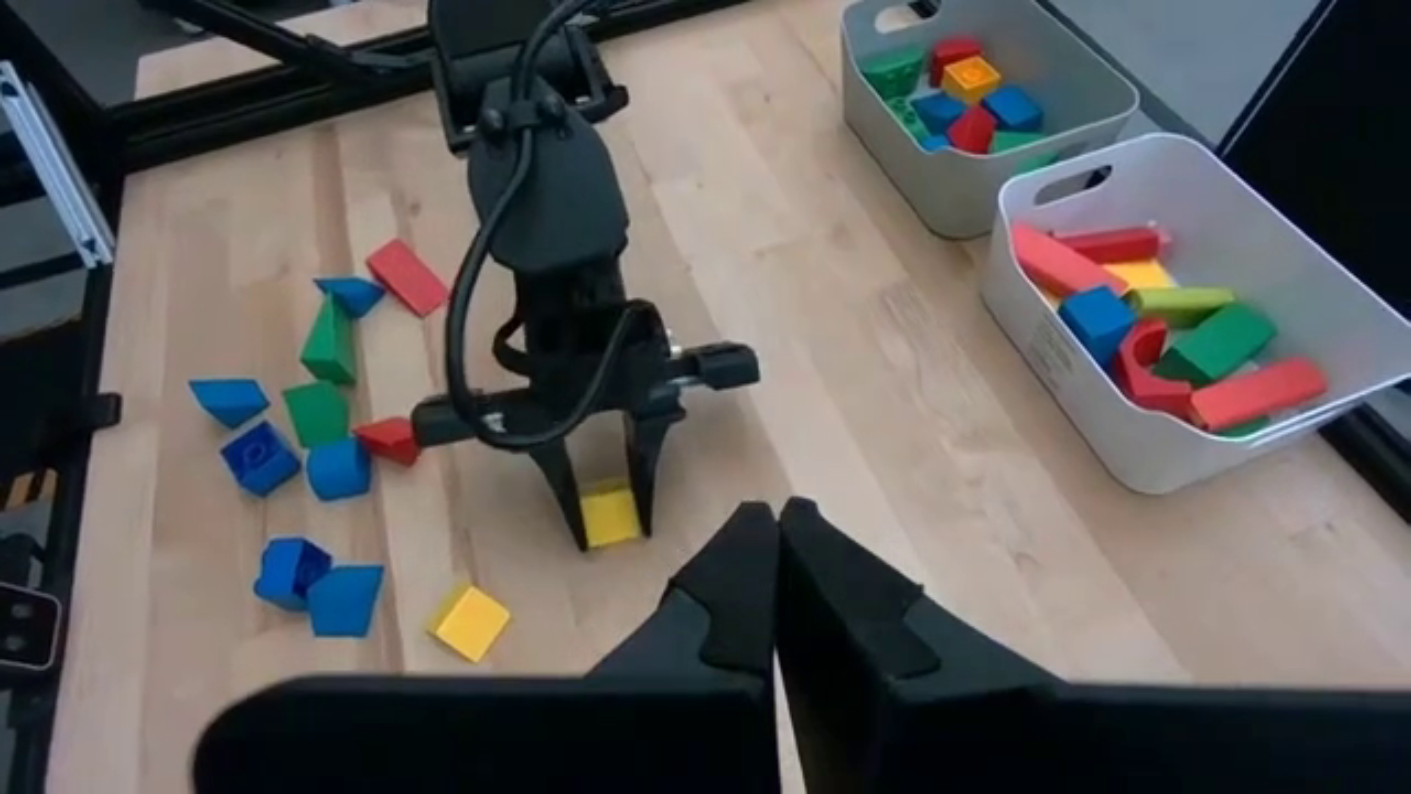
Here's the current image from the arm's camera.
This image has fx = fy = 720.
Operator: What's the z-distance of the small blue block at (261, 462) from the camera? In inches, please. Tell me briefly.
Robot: About 17.1 inches.
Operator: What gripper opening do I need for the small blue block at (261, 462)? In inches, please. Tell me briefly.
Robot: Around 1.4 inches across.
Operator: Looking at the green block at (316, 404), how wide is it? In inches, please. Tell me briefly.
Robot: The green block at (316, 404): about 1.4 inches.
